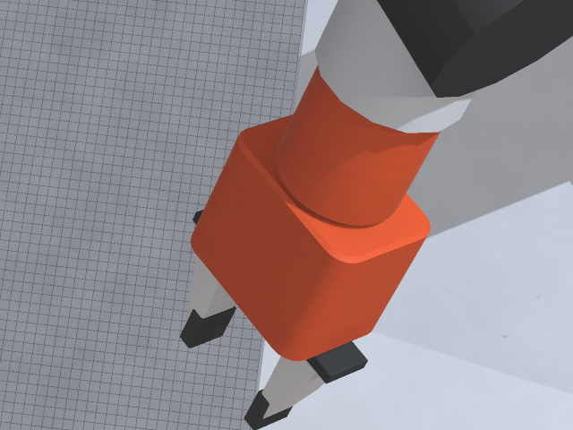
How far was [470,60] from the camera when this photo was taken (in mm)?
712

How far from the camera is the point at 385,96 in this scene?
2.446ft

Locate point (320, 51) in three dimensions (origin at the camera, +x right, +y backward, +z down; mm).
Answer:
(13, -765, -60)

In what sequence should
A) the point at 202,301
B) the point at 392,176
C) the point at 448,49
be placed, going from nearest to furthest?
the point at 448,49, the point at 392,176, the point at 202,301

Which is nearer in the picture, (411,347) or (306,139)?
(306,139)

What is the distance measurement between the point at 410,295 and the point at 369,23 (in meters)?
0.538

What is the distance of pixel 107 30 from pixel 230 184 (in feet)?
4.592

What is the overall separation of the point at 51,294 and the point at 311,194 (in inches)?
53.34

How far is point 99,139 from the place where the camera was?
2.165 metres

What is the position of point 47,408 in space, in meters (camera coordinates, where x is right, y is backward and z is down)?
(-0.241, -2.086, 0.194)

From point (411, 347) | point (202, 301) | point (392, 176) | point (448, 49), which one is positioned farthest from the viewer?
point (411, 347)

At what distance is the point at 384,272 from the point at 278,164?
60mm

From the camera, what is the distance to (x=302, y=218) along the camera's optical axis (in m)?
0.795

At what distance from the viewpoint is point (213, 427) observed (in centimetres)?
208.1

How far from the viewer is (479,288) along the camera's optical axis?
4.132 feet

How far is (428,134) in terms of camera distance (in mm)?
770

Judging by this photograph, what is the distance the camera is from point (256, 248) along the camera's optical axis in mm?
820

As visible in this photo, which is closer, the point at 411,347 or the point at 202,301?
the point at 202,301

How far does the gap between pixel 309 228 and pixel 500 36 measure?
0.127 m

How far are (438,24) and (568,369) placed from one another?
583 mm

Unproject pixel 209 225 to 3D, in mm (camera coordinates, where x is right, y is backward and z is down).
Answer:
(-31, -838, 4)

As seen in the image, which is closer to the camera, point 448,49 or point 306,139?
point 448,49

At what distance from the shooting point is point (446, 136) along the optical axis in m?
1.286
